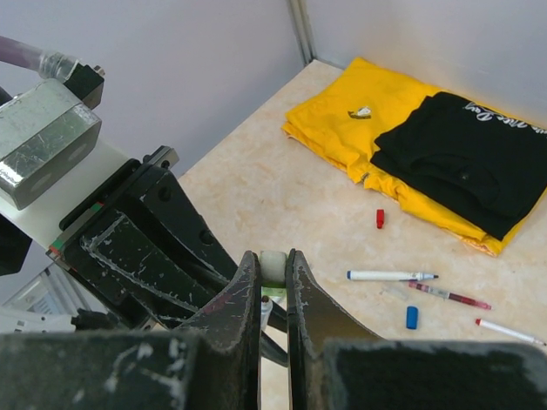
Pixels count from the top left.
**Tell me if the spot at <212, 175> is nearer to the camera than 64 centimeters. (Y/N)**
N

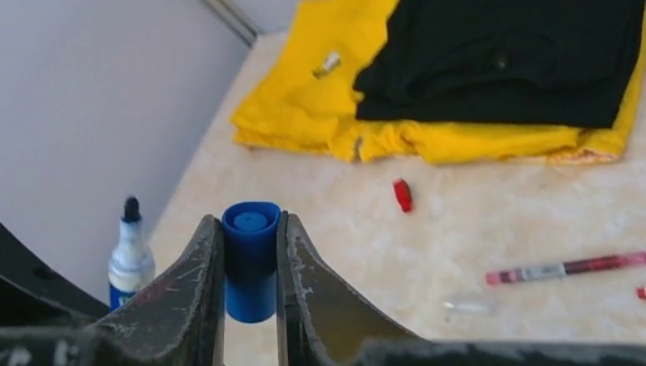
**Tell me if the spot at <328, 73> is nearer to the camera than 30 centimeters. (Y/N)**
N

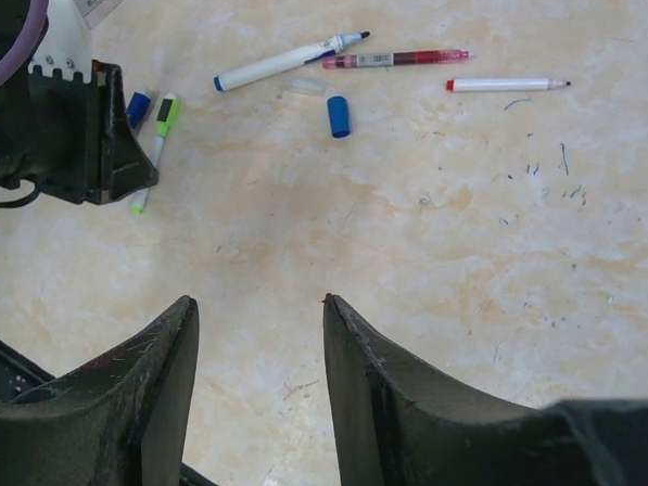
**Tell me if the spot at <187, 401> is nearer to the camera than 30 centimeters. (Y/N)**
Y

